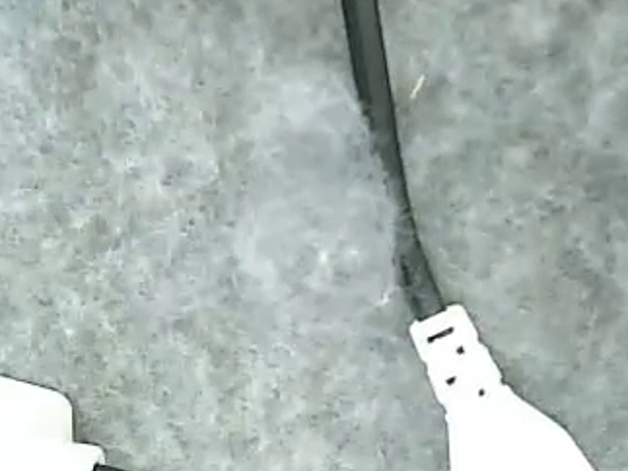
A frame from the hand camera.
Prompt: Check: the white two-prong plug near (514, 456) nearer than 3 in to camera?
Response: No

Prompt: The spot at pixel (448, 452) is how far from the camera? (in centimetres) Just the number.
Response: 15.5

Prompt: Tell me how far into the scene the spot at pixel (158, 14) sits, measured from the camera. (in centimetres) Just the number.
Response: 14.4

